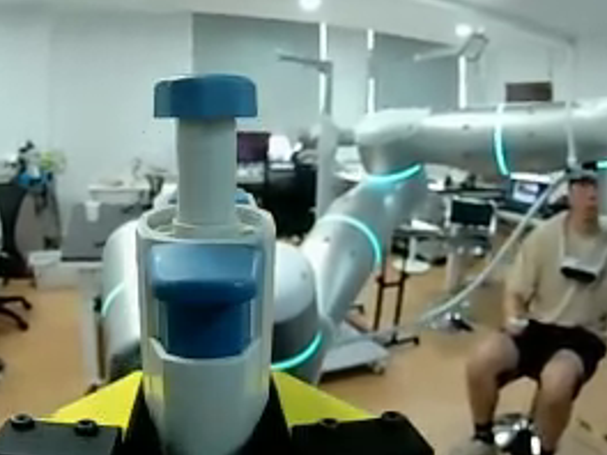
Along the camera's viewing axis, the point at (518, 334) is 168.3 cm out.
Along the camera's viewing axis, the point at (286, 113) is 589.7 cm out.
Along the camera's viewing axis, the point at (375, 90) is 625.9 cm out.
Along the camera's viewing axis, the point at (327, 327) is 53.5 cm out.
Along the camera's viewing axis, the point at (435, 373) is 254.1 cm out.
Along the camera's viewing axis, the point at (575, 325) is 159.2 cm out.
